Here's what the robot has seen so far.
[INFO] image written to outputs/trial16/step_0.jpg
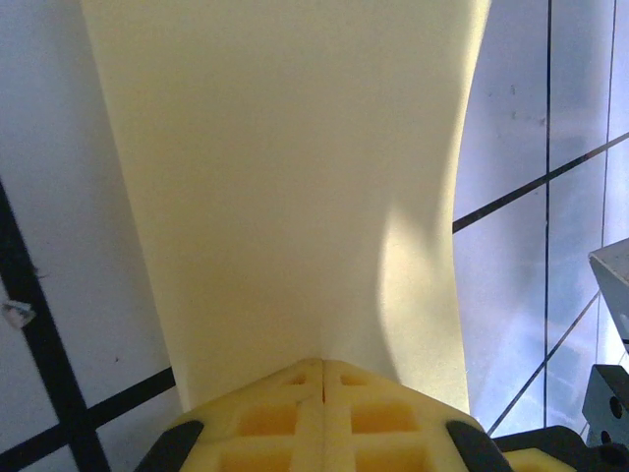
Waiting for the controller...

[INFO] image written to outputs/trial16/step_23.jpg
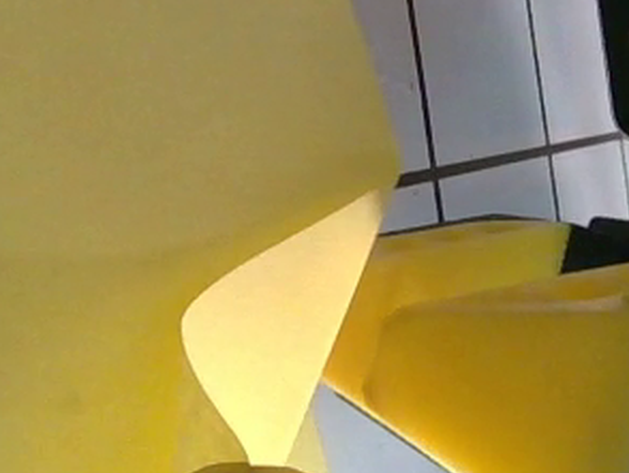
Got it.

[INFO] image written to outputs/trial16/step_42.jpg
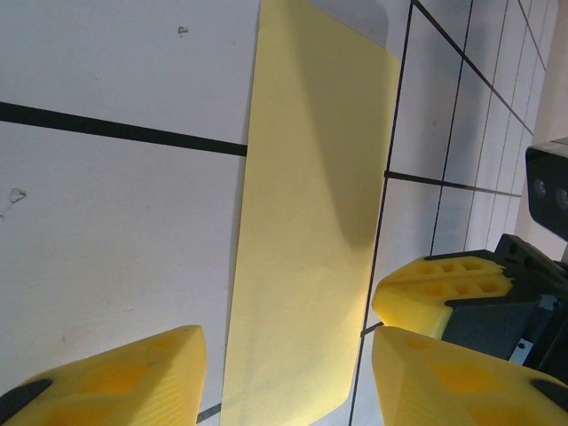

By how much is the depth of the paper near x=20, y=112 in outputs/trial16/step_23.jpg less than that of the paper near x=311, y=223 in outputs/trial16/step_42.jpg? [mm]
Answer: 24
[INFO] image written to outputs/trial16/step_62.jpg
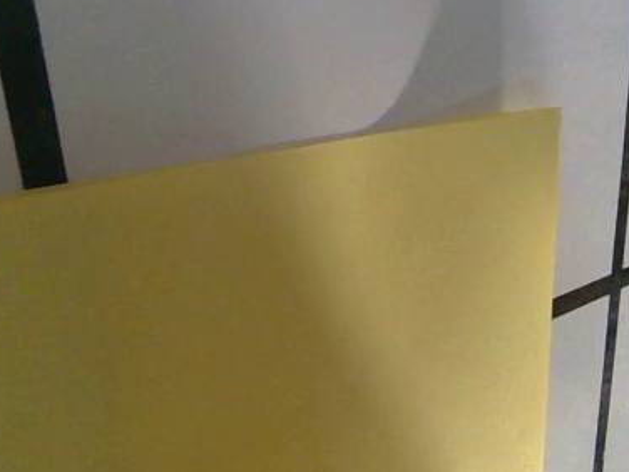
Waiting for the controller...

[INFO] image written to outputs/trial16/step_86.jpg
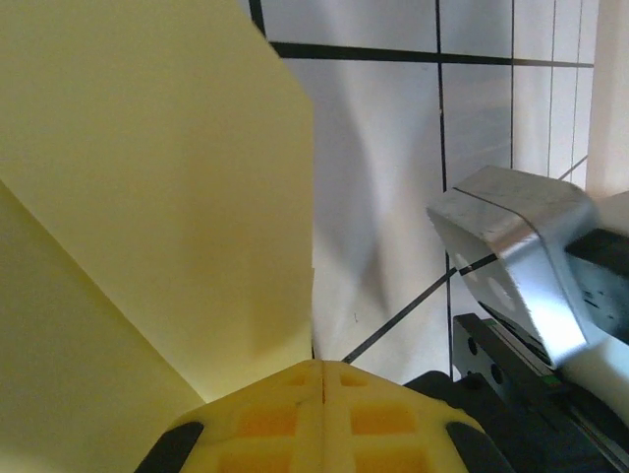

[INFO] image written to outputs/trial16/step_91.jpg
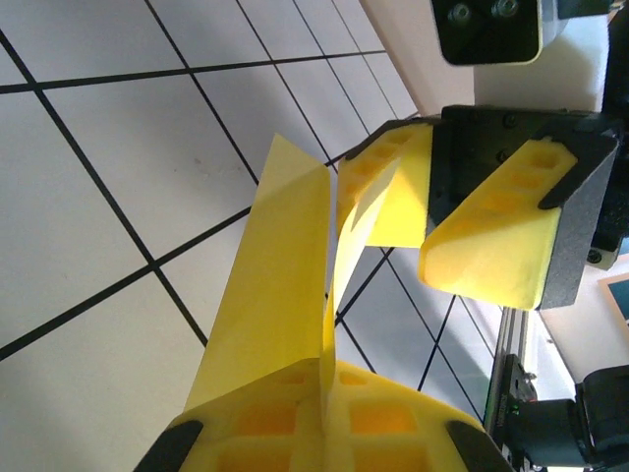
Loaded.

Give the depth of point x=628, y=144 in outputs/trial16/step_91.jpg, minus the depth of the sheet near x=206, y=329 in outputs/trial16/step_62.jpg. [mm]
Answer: 71
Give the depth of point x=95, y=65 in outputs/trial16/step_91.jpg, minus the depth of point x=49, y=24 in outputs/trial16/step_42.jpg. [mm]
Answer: 131
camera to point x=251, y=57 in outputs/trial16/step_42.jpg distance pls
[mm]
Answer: 121
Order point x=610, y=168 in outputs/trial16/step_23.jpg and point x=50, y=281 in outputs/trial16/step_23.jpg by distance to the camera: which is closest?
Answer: point x=50, y=281 in outputs/trial16/step_23.jpg
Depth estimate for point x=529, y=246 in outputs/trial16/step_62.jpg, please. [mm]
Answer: 103
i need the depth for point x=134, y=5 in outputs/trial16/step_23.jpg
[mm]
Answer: 158
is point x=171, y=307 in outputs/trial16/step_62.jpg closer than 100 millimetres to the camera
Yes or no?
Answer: yes
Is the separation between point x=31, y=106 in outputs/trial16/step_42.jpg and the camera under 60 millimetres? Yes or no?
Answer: no
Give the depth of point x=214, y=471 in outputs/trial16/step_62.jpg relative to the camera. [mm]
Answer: 75
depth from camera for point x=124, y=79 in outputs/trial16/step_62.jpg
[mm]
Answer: 64
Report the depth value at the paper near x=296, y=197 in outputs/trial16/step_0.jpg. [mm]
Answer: 83
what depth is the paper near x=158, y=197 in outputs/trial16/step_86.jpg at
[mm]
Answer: 81
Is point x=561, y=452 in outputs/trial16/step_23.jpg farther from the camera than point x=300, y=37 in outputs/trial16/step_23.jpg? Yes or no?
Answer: no
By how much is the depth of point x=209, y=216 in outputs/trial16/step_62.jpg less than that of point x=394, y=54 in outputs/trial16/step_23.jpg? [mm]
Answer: 178
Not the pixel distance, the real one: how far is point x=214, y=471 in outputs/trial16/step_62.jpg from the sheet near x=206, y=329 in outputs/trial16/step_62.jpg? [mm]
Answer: 18
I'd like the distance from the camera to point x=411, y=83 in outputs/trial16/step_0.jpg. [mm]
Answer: 103
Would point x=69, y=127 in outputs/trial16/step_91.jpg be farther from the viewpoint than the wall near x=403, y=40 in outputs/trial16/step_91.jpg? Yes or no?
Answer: no
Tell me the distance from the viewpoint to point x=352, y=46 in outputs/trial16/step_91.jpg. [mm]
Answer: 477
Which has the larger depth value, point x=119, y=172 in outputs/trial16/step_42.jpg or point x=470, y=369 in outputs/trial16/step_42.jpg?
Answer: point x=119, y=172 in outputs/trial16/step_42.jpg
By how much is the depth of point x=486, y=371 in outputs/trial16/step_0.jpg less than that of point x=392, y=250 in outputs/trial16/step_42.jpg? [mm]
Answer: 73
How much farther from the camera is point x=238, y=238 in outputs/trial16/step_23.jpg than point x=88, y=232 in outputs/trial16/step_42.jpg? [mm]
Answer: 75
